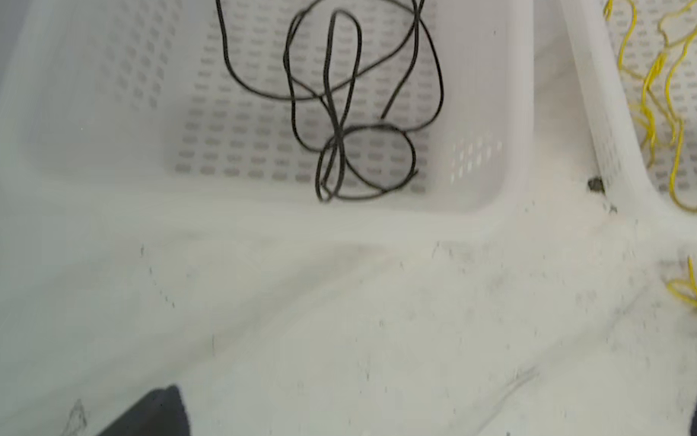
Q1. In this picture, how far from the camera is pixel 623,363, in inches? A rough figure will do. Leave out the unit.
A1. 13

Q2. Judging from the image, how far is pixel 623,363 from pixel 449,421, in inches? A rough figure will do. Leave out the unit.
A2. 5

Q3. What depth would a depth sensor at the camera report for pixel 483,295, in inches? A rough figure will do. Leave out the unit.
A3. 14

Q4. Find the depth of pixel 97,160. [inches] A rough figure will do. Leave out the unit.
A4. 13

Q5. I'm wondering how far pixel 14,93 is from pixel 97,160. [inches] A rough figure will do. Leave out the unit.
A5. 2

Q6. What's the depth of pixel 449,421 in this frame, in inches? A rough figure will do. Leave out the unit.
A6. 13

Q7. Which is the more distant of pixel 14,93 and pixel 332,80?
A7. pixel 332,80

